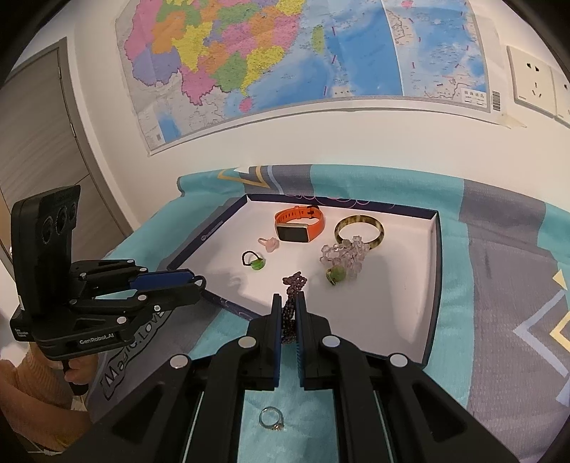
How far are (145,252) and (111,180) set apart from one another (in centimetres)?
113.9

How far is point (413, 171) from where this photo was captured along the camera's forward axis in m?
0.273

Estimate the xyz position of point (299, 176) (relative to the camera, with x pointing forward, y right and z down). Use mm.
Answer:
(374, 23, -124)

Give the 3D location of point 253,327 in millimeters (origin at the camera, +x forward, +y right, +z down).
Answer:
(90, -14, 35)

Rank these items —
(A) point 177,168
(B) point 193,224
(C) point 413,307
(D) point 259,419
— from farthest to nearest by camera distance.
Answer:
1. (A) point 177,168
2. (B) point 193,224
3. (C) point 413,307
4. (D) point 259,419

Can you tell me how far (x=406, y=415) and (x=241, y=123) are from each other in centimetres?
46.7

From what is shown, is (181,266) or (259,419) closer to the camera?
(259,419)

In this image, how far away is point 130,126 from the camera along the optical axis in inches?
22.86

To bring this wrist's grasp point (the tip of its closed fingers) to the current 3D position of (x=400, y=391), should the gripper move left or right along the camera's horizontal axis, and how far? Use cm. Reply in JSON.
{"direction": "right", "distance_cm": 3.5}

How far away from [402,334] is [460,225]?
173 millimetres

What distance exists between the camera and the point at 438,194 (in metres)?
0.257

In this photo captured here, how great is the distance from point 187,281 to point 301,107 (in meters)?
0.310

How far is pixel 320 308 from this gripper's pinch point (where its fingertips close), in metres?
0.078

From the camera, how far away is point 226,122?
396mm

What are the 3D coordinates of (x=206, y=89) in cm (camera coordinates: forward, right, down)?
(35.4, -17.1, -33.6)

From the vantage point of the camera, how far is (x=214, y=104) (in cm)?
37.6

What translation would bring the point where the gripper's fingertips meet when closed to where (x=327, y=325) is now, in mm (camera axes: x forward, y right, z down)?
(-37, 17, -1)

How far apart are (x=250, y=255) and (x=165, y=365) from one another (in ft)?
0.730

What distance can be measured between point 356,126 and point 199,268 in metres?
0.310

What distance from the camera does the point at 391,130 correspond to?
0.260 m

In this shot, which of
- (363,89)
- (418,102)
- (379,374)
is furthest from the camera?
(363,89)

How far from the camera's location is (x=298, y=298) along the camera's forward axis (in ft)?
0.372

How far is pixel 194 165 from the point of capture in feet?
1.770

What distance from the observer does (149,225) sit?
1.500ft

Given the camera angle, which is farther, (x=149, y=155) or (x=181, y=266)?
(x=149, y=155)

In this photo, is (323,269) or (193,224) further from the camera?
(193,224)

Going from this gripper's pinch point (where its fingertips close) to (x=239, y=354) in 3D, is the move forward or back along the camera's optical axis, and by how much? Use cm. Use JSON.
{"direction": "back", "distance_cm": 5.8}
